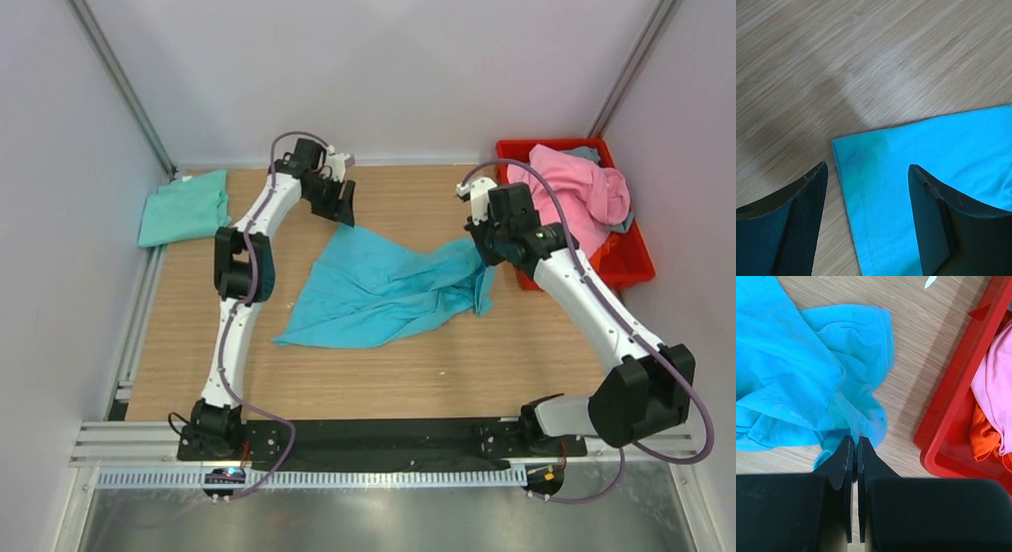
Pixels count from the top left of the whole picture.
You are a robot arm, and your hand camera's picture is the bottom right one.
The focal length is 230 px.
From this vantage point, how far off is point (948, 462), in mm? 324 millimeters
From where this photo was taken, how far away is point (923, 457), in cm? 27.1 centimeters
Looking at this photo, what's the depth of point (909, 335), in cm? 31.8 centimeters
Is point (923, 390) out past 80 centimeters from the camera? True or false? False
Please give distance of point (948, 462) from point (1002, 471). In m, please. 0.135 meters
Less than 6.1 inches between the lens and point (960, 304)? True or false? False
